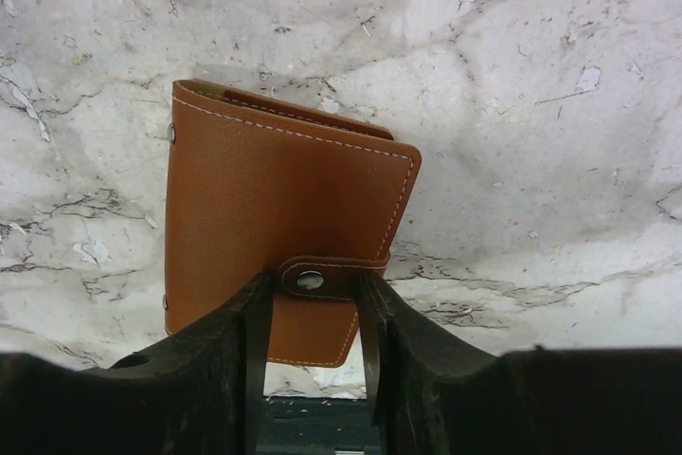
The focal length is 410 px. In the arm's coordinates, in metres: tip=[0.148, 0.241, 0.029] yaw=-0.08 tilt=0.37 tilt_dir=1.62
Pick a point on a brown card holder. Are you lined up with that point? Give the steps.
Brown card holder: at (292, 177)
Where the gripper would land: (316, 280)
Offset right in the image ≈ -0.006 m
Offset up in the image ≈ 0.041 m
Image right, in the arm's axes = (cos(yaw), sin(yaw)) = (cos(-0.08), sin(-0.08)) = (0.997, -0.080)
Image up, in the arm's axes = (-sin(yaw), cos(yaw)) = (0.080, 0.997)
Move = offset right × image right + offset up × image up = -0.006 × (0.997, -0.080) + 0.041 × (0.080, 0.997) = (-0.003, 0.041) m
Goal = tip + move = (0.148, 0.241) + (-0.003, 0.041) = (0.145, 0.282) m
Distance to move = √((-0.003)² + 0.041²) = 0.041 m
Lined up (within 0.02 m)? 0.041 ≥ 0.02, so no
